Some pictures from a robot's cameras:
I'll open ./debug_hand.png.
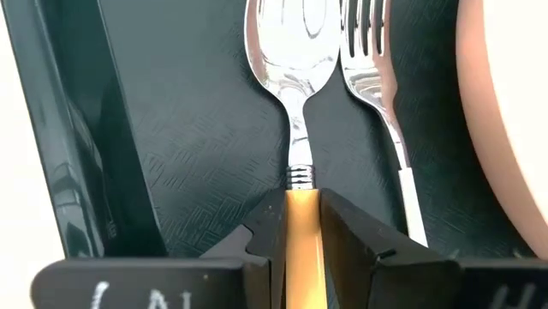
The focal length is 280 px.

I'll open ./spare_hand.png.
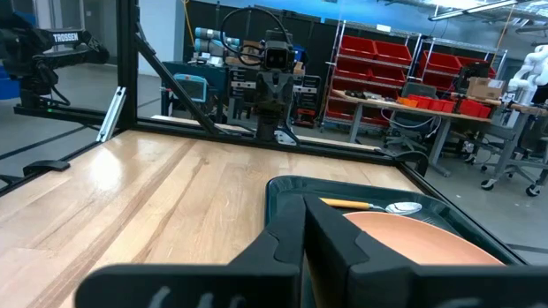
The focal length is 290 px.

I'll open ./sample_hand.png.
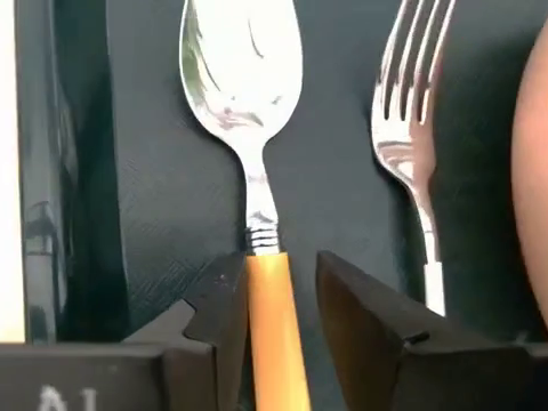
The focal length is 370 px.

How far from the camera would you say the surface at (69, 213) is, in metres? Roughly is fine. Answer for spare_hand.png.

0.37

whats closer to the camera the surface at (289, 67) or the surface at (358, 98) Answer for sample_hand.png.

surface at (289, 67)

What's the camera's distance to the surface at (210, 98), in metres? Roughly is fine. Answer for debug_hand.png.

0.11

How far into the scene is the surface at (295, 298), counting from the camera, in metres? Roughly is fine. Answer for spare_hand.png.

0.04

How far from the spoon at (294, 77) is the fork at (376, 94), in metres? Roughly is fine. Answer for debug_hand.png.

0.04

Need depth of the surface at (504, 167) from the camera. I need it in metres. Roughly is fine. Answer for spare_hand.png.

3.06

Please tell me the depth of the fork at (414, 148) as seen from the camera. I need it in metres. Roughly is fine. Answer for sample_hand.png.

0.13

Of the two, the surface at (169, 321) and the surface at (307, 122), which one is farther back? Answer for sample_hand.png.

surface at (307, 122)

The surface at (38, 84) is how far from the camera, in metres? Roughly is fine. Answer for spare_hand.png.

0.68

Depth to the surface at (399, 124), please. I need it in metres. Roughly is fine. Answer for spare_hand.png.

3.59

